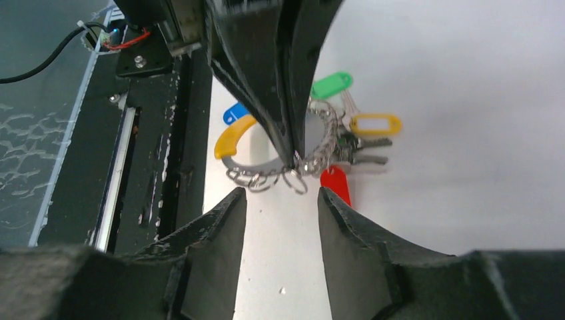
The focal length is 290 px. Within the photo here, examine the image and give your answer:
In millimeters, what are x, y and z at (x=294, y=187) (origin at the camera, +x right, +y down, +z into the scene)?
(9, 25, 261)

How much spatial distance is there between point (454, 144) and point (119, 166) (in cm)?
32.8

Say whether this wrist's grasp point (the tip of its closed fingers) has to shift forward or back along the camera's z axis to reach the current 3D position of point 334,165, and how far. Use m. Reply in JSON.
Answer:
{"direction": "forward", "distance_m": 0.109}

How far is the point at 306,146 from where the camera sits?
0.207m

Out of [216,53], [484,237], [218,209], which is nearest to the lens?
[218,209]

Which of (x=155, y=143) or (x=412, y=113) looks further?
(x=155, y=143)

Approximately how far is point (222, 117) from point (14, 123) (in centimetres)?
25.6

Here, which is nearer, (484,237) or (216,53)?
(216,53)

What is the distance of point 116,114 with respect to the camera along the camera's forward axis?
0.323m

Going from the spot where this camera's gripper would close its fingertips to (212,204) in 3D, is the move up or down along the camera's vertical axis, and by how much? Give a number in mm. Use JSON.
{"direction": "down", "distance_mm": 24}

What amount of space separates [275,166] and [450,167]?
0.536 ft

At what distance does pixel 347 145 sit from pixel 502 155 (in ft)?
0.441

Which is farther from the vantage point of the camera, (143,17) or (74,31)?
(74,31)

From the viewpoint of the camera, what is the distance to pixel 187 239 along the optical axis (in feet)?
0.270

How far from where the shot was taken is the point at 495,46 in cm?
30.1

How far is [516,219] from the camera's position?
0.226m

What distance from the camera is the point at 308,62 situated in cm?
13.1

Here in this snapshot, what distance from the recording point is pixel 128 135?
30.9 cm

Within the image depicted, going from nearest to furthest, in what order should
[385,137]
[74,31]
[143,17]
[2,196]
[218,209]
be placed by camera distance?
[218,209], [385,137], [2,196], [143,17], [74,31]

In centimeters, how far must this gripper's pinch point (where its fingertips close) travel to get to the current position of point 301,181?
11.3

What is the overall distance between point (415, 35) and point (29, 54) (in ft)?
1.650

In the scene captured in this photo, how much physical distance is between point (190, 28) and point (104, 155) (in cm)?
24.2

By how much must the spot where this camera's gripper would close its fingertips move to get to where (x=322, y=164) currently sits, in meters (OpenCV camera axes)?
(0.030, -0.014, 0.069)

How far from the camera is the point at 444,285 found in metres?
0.037

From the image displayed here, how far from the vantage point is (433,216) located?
0.235 m

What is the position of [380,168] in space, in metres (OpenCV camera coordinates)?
(0.086, 0.007, 0.259)

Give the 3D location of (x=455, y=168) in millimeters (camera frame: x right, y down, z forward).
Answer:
(150, 7, 250)
